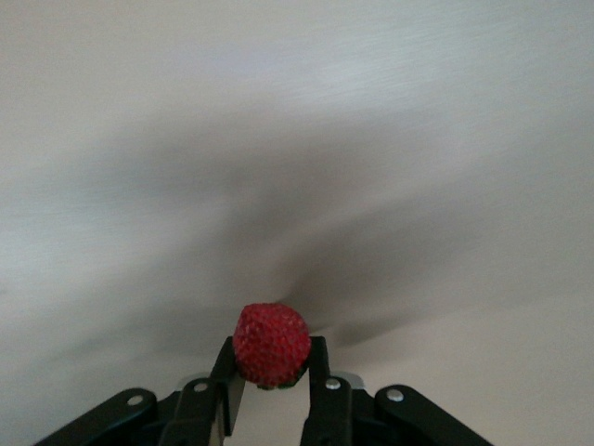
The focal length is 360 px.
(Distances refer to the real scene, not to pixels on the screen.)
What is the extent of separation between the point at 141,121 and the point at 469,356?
0.588 feet

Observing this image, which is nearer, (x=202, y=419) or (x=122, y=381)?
(x=202, y=419)

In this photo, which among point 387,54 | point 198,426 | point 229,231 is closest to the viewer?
point 198,426

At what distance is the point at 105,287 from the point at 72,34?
0.105 meters

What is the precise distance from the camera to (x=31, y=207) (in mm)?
155

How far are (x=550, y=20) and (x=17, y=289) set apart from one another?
0.816ft

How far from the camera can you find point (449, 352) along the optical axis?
0.552ft

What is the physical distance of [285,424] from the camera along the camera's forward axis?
182mm

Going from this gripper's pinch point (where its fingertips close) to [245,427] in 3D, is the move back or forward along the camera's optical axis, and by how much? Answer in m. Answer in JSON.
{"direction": "forward", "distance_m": 0.019}

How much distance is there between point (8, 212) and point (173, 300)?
0.080 metres

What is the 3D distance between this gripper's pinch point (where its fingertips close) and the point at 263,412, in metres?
0.039

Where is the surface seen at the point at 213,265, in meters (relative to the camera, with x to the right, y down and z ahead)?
(-0.038, 0.018, 0.159)

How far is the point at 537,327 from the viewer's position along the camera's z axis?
0.537 ft

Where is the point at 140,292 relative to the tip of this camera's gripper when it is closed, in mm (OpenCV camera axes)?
(-62, -29, 0)

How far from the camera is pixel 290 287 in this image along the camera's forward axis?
6.39 inches

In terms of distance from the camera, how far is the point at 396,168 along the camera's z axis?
146 millimetres

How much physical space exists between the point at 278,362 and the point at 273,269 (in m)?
0.040

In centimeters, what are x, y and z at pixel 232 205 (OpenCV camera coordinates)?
(-2.8, -0.8, 15.2)

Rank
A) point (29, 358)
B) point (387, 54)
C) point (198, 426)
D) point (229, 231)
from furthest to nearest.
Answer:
point (29, 358) > point (229, 231) > point (387, 54) > point (198, 426)

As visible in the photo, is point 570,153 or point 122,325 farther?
point 122,325

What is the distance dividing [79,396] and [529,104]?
0.245 m

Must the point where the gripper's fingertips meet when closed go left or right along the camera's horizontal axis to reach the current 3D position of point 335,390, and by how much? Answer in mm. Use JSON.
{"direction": "right", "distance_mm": 22}

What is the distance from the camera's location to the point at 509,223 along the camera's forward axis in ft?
0.495

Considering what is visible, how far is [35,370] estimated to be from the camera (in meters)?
0.177

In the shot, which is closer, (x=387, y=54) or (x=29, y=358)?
(x=387, y=54)

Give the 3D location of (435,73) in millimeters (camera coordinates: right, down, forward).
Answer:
(52, -57, 136)

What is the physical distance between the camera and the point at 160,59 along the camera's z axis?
13.8 centimetres
